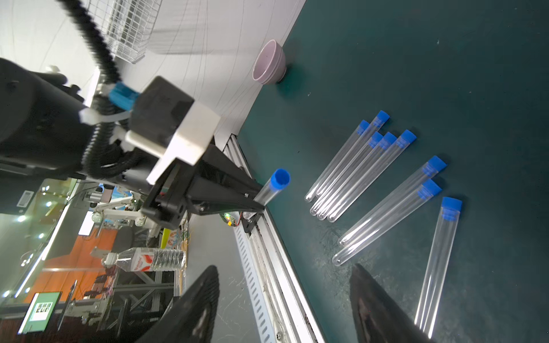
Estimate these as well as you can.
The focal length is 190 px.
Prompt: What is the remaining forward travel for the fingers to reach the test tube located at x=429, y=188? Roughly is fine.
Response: 5 inches

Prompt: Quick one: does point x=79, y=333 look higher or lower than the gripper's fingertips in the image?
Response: Lower

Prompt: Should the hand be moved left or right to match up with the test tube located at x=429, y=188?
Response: Right

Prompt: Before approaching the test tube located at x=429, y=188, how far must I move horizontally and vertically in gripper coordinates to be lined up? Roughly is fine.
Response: Right: 6 inches, then down: 1 inch

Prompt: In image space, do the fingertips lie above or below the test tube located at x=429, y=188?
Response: Below

